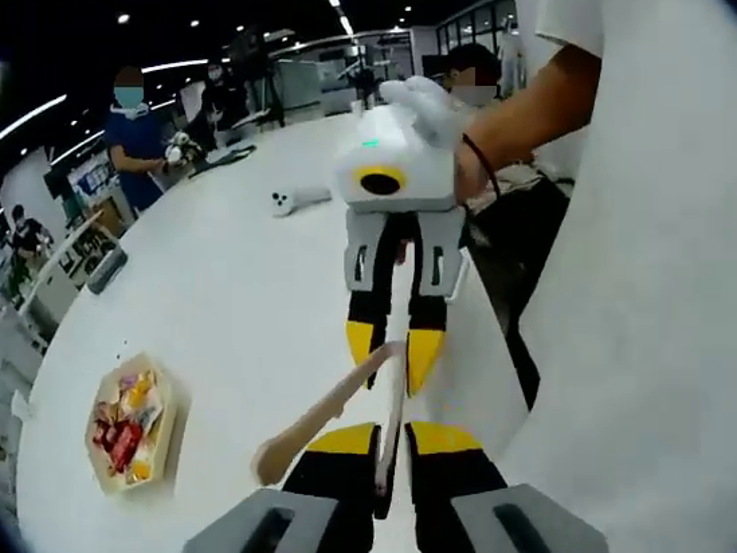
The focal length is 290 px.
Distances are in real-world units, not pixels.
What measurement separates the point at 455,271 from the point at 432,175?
0.062 metres

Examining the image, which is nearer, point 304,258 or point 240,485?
point 240,485

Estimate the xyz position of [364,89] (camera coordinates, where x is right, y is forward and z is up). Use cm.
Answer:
(-13.4, 464.3, 362.0)

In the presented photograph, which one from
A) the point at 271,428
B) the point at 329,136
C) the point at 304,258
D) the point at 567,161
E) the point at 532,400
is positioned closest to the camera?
the point at 532,400

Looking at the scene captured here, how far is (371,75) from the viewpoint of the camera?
4.488 meters

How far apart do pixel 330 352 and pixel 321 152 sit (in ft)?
2.593

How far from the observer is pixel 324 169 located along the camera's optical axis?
0.748m

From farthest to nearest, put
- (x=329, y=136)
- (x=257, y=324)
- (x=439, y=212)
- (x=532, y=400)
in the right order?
(x=329, y=136)
(x=257, y=324)
(x=532, y=400)
(x=439, y=212)

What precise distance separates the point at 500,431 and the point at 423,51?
19.972 ft

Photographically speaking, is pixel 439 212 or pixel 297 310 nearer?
pixel 439 212

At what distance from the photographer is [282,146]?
1113 mm

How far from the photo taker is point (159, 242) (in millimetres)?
648

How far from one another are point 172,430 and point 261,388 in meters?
0.138

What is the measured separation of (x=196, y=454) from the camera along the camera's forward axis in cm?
22.0

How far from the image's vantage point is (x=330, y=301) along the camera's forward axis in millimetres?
358

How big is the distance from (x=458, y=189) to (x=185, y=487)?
0.385 metres

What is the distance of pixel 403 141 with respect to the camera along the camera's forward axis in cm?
13.7

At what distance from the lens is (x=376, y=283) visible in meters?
0.198

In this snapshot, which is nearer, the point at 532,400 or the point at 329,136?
the point at 532,400

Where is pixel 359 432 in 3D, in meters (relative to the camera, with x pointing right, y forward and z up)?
(-0.004, 0.094, -0.057)

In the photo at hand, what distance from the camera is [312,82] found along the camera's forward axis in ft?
15.114

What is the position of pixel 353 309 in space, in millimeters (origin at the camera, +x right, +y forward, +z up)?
(-10, 197, -23)

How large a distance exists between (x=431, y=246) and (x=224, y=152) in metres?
1.619
